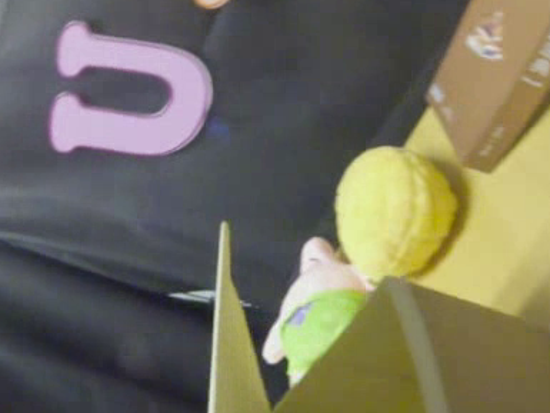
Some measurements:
Tell me which of the spot at pixel [126, 280] and the spot at pixel [157, 93] is more distant from the lens. Use a full sentence. -> In this photo, of the spot at pixel [126, 280] and the spot at pixel [157, 93], the more distant one is the spot at pixel [126, 280].
Less than 200 centimetres from the camera: is that where the spot at pixel [219, 220] is? (yes/no) -> Yes
Tell me the distance from the viewpoint to the spot at pixel [45, 179]. Give it in cm. Use a full sentence. -> The estimated depth of the spot at pixel [45, 179] from the camera is 92 centimetres.
Does the camera see the spot at pixel [145, 129] at a greater distance than the spot at pixel [505, 407]? (yes/no) -> Yes
